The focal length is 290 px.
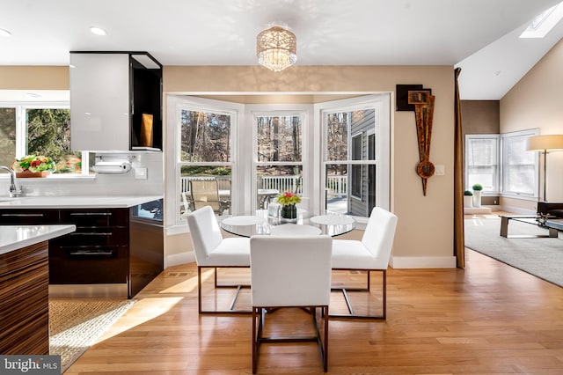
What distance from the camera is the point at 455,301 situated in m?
2.62

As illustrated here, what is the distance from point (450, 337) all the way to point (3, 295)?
2536 millimetres

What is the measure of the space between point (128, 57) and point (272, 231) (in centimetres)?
244

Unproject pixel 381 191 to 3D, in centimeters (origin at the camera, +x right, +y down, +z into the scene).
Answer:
(125, 5, 363)

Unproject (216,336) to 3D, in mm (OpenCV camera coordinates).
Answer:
(-463, 1067, 2080)

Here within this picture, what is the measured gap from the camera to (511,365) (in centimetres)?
176

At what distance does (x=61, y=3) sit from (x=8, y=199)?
214cm

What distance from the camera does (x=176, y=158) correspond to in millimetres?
3652

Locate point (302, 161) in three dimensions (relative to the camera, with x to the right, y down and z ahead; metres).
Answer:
(0.29, -0.37, 4.13)

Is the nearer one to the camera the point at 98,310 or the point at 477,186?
the point at 98,310

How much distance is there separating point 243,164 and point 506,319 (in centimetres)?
321

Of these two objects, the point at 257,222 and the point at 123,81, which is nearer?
the point at 257,222

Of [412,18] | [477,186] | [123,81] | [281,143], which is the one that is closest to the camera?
[412,18]

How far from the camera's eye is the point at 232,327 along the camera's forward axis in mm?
2203

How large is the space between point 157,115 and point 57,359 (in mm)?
2634

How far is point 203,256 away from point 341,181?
234 cm

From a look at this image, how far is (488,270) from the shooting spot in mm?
3430

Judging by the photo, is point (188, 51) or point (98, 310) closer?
point (98, 310)

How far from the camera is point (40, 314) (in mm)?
1322

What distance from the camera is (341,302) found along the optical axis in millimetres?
2594

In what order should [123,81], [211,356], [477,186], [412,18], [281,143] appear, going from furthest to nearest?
1. [477,186]
2. [281,143]
3. [123,81]
4. [412,18]
5. [211,356]

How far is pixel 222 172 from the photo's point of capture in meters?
3.97

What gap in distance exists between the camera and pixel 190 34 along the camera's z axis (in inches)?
105
